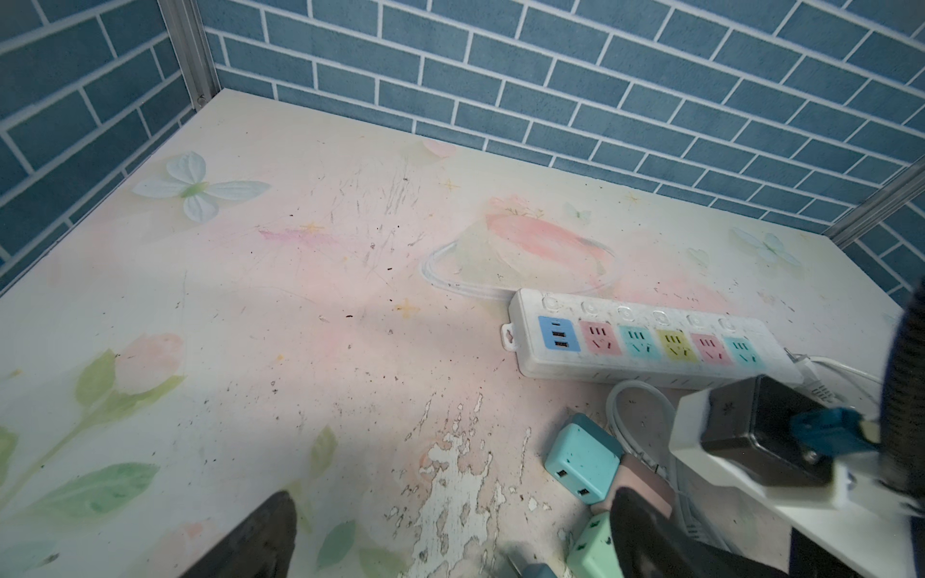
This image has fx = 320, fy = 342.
the long power strip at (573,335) range from camera (inches)	12
the long power strip lateral offset from jaws (inches; positive means right)	+4
